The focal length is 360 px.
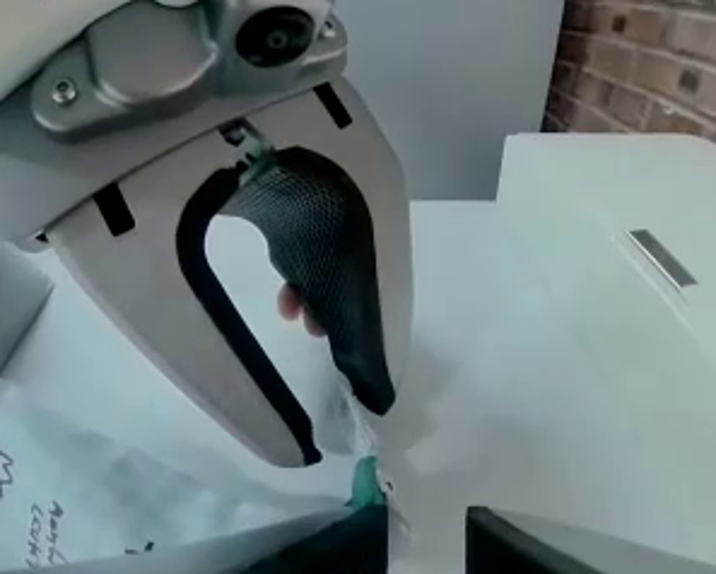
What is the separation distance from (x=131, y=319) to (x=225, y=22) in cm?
8.6

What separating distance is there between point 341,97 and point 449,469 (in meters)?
0.144

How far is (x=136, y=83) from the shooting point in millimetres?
87

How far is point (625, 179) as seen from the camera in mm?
171

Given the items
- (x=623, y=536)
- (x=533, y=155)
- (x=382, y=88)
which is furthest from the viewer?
(x=382, y=88)

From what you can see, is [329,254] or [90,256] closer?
[90,256]

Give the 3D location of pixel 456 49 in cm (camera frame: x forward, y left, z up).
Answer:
(50.6, -13.9, 37.4)

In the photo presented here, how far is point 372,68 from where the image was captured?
526 mm

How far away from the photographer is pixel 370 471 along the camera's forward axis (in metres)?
0.118

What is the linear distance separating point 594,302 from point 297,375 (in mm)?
148

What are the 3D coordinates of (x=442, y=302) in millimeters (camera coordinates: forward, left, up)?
(197, -46, -8)

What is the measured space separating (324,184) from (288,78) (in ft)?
0.123

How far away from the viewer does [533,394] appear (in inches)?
5.68

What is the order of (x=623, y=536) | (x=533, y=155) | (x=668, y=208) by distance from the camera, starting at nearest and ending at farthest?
(x=623, y=536), (x=668, y=208), (x=533, y=155)

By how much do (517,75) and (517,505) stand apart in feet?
2.055

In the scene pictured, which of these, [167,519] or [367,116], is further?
[367,116]

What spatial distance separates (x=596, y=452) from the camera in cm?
11.8

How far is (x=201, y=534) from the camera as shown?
10.0cm

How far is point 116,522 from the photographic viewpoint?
9.5 centimetres

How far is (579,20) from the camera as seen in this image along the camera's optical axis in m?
0.517

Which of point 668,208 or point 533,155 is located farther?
point 533,155

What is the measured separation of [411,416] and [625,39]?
623mm

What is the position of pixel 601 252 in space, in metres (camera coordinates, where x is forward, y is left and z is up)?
(0.145, -0.111, 0.019)
